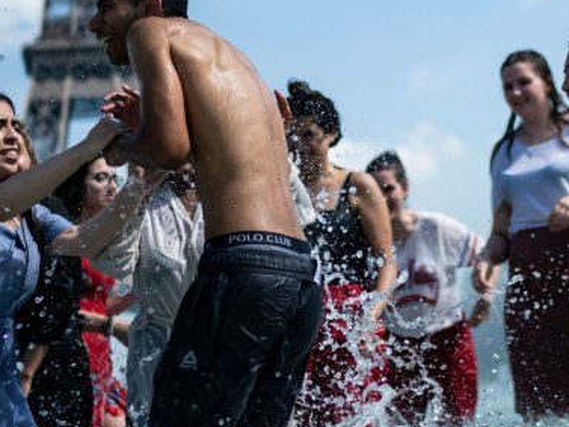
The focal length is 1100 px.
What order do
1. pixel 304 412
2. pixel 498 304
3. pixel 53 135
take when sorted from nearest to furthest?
pixel 304 412 < pixel 498 304 < pixel 53 135

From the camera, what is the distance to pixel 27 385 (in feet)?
16.3

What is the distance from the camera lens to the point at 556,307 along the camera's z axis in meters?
5.88

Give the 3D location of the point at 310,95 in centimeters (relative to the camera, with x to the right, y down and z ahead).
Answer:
(14, -64, 596)

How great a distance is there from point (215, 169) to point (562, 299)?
3014mm

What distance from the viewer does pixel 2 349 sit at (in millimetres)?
3956

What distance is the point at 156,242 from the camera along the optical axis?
492 cm

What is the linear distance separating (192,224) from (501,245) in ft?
7.25

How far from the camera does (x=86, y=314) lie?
6.23 m

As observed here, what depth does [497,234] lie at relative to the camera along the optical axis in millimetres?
6474

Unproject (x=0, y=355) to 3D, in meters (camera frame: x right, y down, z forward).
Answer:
(-1.01, 0.51, 3.95)

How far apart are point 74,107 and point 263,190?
135 feet

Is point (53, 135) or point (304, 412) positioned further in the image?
point (53, 135)

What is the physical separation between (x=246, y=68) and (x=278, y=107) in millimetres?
307

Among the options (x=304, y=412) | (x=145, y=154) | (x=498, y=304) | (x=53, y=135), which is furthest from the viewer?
(x=53, y=135)

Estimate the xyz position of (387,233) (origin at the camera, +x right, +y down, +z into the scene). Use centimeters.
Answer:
(56, 11, 596)

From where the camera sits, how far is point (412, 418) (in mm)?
6541

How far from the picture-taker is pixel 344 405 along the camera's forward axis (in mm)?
5538

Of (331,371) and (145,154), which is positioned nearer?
(145,154)

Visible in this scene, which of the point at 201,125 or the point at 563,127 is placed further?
the point at 563,127

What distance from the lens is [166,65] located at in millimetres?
3461

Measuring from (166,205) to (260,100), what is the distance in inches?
61.1

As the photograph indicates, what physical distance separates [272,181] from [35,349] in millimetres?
1933
